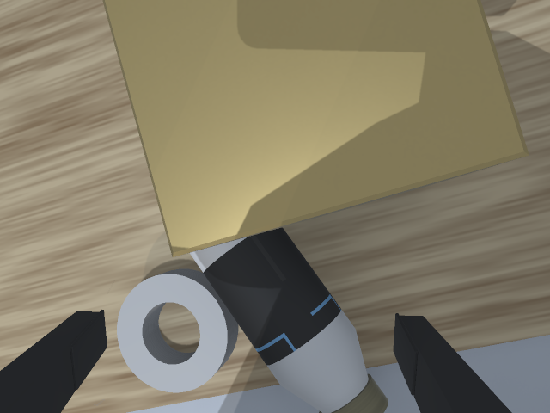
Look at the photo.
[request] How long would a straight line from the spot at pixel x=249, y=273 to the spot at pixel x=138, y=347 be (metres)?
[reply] approximately 0.084 m
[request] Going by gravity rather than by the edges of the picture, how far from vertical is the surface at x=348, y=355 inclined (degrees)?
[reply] approximately 36°
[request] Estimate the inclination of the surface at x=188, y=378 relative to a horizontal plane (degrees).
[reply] approximately 0°
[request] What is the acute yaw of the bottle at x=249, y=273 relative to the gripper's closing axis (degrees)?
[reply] approximately 53°
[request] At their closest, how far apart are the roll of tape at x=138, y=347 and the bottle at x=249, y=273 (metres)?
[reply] approximately 0.006 m
